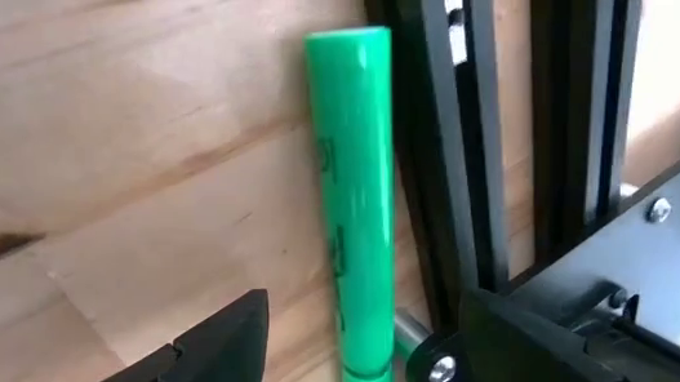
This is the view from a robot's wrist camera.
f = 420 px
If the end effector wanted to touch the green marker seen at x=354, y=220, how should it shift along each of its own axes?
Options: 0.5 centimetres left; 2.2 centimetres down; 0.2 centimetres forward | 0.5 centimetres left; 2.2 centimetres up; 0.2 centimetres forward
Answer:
0.5 centimetres left; 2.2 centimetres up; 0.2 centimetres forward
